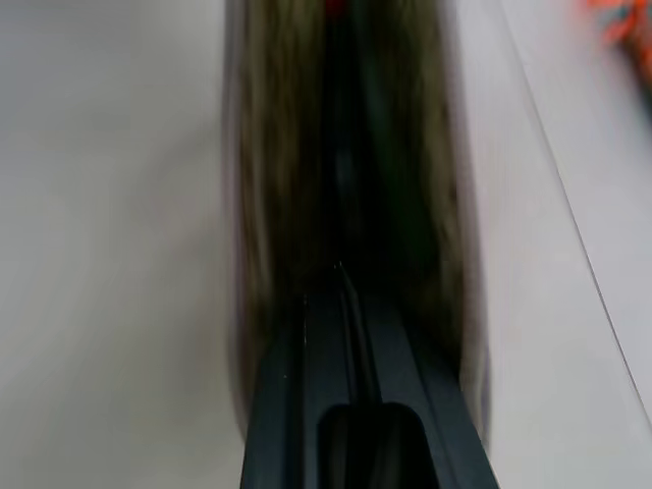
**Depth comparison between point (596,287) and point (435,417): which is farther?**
Point (596,287), by depth.

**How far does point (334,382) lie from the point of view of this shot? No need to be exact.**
Around 6 cm.

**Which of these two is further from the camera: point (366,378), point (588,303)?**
Point (588,303), it's more distant.

